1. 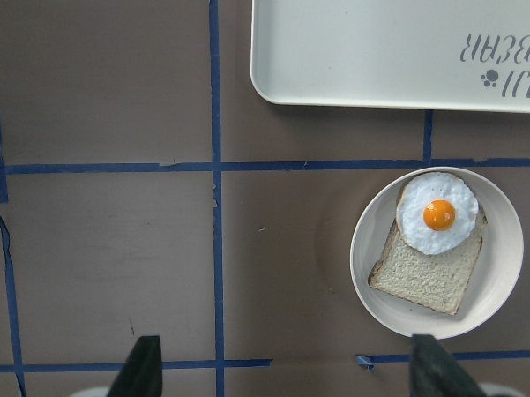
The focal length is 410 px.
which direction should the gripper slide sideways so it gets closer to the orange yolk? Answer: Right.
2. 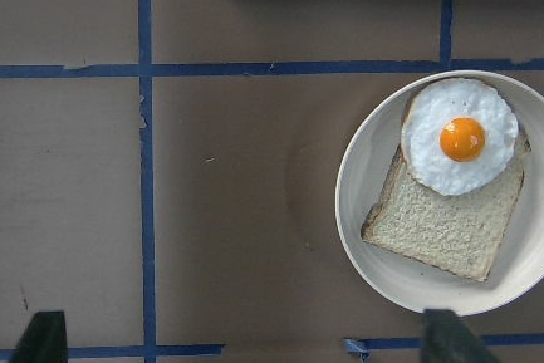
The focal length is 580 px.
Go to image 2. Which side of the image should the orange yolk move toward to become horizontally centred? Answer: Left.
